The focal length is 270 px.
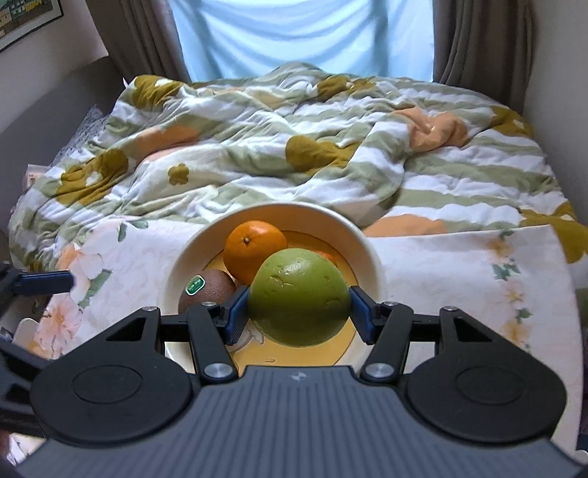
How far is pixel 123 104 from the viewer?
86.8 centimetres

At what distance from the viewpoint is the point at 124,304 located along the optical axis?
0.258 m

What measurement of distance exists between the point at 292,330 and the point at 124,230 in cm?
33.8

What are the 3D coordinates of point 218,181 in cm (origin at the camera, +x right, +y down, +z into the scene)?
(-19.8, -11.2, 66.2)

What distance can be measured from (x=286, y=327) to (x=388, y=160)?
0.537 metres

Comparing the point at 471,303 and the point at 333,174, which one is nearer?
the point at 471,303

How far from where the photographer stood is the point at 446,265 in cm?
23.7

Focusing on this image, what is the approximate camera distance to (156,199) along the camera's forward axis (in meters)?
0.655

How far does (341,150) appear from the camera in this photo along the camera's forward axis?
25.47 inches

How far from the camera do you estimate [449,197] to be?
520 millimetres

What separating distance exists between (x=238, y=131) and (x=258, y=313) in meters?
0.749

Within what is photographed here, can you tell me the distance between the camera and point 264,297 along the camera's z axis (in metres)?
0.115

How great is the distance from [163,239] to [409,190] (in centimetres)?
49.3

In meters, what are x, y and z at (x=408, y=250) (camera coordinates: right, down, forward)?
(0.113, 0.025, 0.262)

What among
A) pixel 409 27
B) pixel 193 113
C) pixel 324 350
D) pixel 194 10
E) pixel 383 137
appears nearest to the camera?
pixel 324 350

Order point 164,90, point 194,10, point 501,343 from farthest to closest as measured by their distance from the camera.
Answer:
point 194,10 → point 164,90 → point 501,343

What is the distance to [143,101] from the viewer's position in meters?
0.861

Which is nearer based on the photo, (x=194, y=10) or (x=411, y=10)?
(x=411, y=10)

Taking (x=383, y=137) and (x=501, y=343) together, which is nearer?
(x=501, y=343)

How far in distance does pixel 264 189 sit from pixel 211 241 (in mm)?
368

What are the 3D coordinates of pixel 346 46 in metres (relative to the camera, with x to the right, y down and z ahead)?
(0.236, -0.863, 1.096)

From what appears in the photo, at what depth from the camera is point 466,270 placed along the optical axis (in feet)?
0.750

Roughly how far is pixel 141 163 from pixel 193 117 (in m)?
0.225
